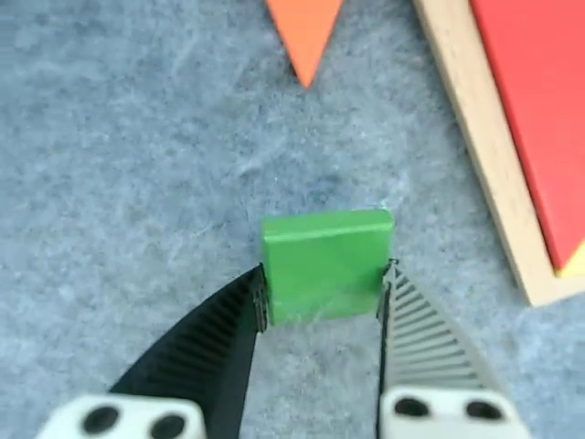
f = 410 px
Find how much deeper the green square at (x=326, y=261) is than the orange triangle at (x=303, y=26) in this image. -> 21 mm
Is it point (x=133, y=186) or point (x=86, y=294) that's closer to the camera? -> point (x=133, y=186)
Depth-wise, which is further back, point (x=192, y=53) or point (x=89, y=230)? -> point (x=89, y=230)
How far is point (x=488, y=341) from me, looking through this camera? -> 154 mm
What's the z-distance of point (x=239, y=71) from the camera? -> 112 mm
